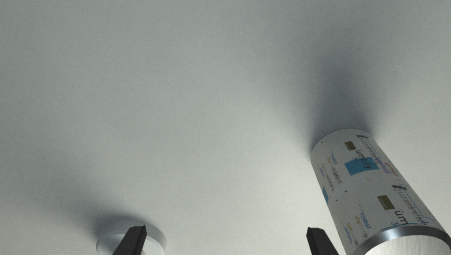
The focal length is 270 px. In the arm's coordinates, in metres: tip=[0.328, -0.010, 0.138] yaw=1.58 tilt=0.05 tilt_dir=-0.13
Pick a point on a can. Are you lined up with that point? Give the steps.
Can: at (373, 199)
Going straight down, the gripper lands at: (228, 83)
Gap right in the picture ≈ 0.104 m
Gap up in the picture ≈ -0.047 m
Picture right, in the arm's axes = (cos(yaw), sin(yaw)) = (cos(1.58), sin(1.58)) = (-0.009, 1.000)
Picture up, in the arm's axes = (-sin(yaw), cos(yaw)) = (-1.000, -0.009)
Move = gap right × picture right + gap up × picture up = 0.104 × (-0.009, 1.000) + (-0.047) × (-1.000, -0.009) = (0.046, 0.104) m
Goal = tip + move = (0.328, -0.010) + (0.046, 0.104) = (0.374, 0.094) m
Length of the move = √(0.046² + 0.104²) = 0.114 m
Lined up (within 0.02 m)? 0.114 ≥ 0.02, so no
